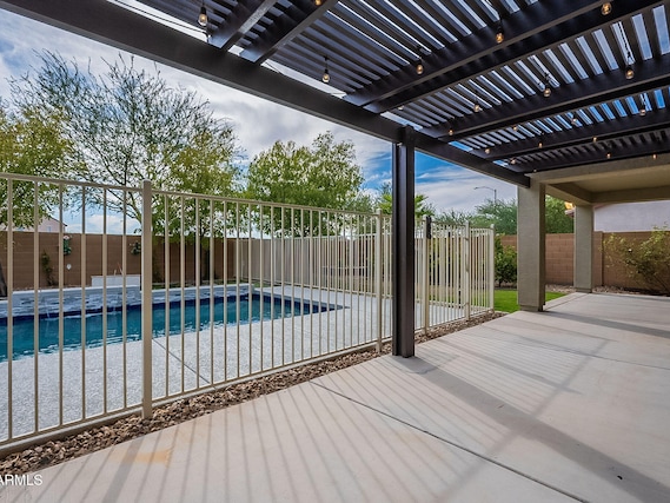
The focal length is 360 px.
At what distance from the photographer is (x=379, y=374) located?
3.52 m

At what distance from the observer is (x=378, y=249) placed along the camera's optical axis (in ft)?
14.1

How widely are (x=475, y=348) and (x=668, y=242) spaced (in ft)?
29.9

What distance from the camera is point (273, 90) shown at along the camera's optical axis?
2.98m

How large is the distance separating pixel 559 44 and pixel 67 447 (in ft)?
14.0

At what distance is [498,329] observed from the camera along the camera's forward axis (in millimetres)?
5433

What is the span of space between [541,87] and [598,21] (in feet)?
4.24

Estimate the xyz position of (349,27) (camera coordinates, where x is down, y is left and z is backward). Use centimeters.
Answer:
(-163, -10, -263)

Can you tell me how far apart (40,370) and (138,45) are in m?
3.36

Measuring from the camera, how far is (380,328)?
4.29 meters

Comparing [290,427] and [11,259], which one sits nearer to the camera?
[11,259]

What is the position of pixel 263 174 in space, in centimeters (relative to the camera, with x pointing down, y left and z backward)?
(-313, 294, -1476)

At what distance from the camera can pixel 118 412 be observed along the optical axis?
2.50m

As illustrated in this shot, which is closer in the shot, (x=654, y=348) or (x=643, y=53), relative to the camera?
(x=643, y=53)

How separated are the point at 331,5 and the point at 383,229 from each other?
262 cm

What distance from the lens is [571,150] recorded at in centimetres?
586

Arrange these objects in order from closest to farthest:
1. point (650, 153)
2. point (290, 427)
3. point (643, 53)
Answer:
point (290, 427) → point (643, 53) → point (650, 153)

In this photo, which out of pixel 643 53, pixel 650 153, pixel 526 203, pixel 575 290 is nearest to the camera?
pixel 643 53

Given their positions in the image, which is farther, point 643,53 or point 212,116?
point 212,116

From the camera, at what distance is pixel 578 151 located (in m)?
5.96

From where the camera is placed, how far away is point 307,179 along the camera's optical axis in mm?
14788

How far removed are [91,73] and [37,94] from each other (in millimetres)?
1610

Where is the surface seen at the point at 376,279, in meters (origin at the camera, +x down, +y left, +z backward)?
(0.34, -0.50, -4.39)
